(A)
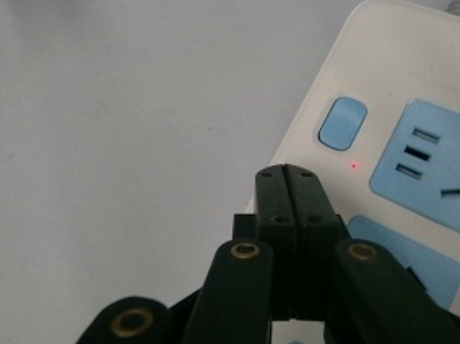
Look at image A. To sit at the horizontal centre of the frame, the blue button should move left.
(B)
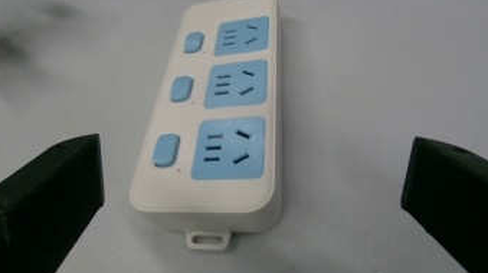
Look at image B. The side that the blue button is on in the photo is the left.
